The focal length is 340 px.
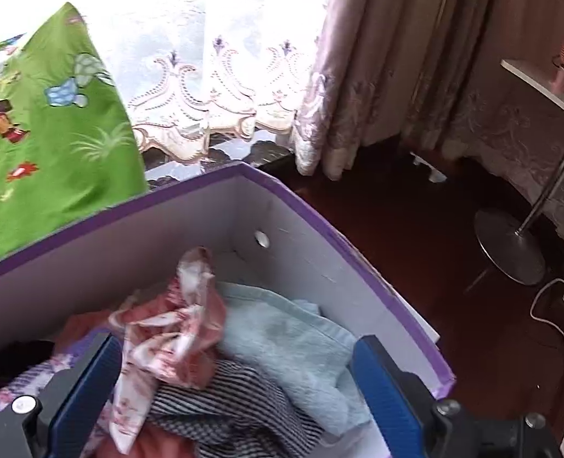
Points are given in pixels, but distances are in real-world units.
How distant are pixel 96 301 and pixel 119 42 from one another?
2.215 ft

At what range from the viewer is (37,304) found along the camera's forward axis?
21.6 cm

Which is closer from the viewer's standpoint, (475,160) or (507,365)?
(507,365)

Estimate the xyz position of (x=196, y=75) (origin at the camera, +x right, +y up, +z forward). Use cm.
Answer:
(-21.7, 41.2, 81.1)

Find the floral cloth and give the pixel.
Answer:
(173,335)

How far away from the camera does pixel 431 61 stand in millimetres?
1205

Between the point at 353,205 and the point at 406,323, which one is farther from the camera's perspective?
the point at 353,205

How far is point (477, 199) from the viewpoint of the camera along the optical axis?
144.4 cm

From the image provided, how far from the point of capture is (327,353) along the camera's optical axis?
0.257 metres

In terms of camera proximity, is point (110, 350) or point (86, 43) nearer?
point (110, 350)

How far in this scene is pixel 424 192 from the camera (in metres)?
1.422

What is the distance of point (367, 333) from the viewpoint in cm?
24.3

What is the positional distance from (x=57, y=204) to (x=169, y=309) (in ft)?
0.410

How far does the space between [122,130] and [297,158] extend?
2.940ft

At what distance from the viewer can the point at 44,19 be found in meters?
0.484

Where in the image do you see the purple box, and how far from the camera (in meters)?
(287,209), 0.272 meters

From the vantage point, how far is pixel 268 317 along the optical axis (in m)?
0.267

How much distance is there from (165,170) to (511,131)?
1.473 meters

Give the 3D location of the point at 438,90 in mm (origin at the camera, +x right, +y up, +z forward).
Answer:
(701, 602, 1280)
